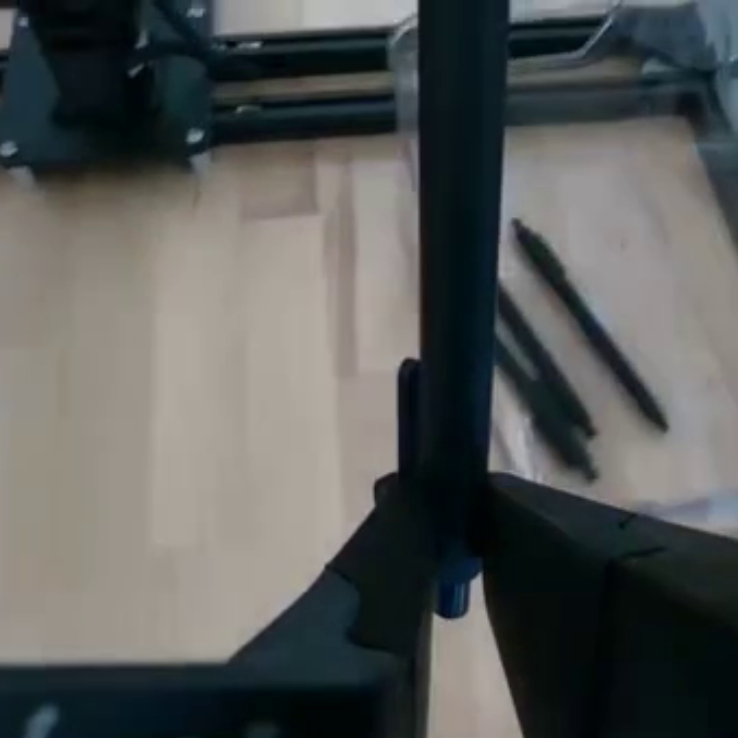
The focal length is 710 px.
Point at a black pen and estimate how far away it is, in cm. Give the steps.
Pixel: (536, 249)
Edge pixels: (513, 220), (667, 428)
Apparent size = sqrt((667 - 513)^2 + (428 - 220)^2) = 259 px
Actual size ≈ 14.7 cm
Depth = focal length * actual size / apparent size = 710 * 14.7 / 259 = 40.3 cm
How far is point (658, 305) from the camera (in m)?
0.40
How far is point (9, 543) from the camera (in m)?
0.34
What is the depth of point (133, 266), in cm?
40.4
